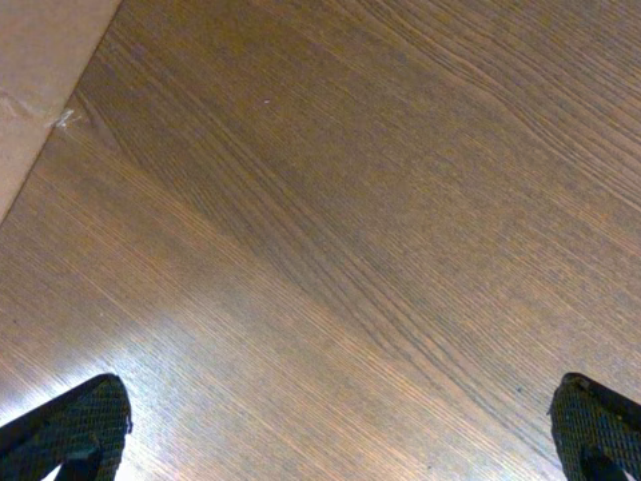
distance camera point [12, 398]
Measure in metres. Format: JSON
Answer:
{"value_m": 0.370}
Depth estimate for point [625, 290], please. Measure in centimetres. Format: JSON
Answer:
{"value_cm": 25.5}
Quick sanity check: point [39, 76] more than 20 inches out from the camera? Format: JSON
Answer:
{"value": false}
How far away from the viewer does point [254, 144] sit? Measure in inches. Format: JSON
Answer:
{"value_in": 12.0}
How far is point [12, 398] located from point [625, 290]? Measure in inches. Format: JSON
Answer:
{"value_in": 18.4}
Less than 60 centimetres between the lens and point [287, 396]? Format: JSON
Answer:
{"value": true}
